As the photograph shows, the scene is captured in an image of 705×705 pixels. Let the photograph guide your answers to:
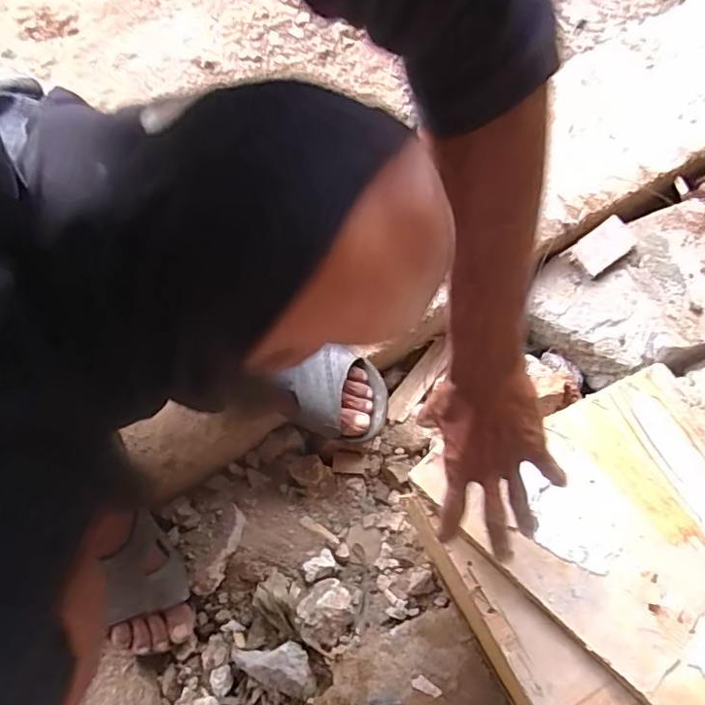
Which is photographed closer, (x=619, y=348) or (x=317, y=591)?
(x=317, y=591)

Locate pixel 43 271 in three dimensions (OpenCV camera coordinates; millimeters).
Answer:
(-166, -41, 320)

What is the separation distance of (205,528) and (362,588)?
195 millimetres

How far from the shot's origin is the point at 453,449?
44.1 centimetres

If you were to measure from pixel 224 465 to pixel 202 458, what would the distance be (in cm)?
5.1

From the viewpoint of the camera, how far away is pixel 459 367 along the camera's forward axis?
41.2cm

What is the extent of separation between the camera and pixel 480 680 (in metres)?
0.53

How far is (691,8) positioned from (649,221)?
49.0 cm

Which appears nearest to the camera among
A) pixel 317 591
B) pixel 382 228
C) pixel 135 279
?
pixel 382 228

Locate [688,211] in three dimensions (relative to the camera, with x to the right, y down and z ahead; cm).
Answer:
(46.9, -19.3, 74.7)

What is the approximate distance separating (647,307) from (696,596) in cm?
36.2

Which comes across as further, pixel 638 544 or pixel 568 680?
pixel 638 544

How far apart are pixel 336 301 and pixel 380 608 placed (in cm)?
49.7

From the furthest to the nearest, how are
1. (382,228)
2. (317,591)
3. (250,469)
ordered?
1. (250,469)
2. (317,591)
3. (382,228)

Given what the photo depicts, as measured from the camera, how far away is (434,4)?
23.9cm

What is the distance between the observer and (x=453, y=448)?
44.0 cm

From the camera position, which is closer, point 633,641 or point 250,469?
point 633,641

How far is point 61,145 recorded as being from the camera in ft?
0.95

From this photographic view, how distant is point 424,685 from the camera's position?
20.80 inches

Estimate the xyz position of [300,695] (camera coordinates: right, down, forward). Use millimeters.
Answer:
(-54, 365, 552)

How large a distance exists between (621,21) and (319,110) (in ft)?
3.40

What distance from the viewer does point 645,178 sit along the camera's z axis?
2.481ft

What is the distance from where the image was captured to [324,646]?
57.0 centimetres
